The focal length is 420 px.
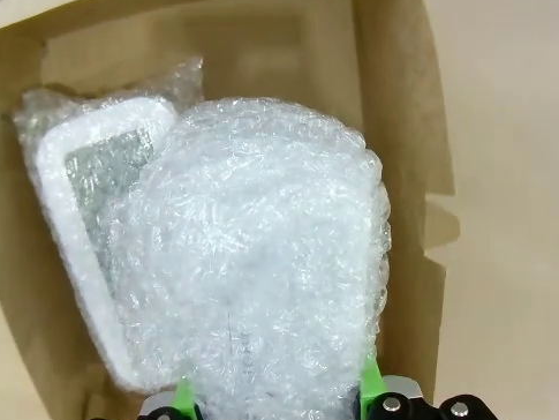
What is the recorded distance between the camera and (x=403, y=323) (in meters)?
0.197

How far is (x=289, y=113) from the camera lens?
5.11 inches

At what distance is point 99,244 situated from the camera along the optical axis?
17.5 centimetres

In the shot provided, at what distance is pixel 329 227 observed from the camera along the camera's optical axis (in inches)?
4.39

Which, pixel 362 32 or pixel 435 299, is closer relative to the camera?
pixel 435 299

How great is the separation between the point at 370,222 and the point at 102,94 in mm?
172

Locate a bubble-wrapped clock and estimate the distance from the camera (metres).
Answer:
(256, 302), 0.112 metres

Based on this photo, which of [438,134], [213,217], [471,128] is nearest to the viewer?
[213,217]

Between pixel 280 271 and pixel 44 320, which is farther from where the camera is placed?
pixel 44 320

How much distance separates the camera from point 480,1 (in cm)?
21.7

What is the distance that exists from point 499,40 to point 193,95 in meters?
0.188

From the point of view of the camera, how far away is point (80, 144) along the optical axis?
0.540 feet

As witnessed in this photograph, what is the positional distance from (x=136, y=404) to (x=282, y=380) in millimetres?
171

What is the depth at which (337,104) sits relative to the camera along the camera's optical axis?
9.08 inches

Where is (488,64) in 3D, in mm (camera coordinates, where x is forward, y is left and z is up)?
(226, -128, 92)

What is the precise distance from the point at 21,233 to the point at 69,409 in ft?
0.307

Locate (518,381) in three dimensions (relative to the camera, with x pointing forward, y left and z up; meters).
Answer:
(0.285, -0.197, -0.137)

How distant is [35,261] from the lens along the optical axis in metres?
0.177
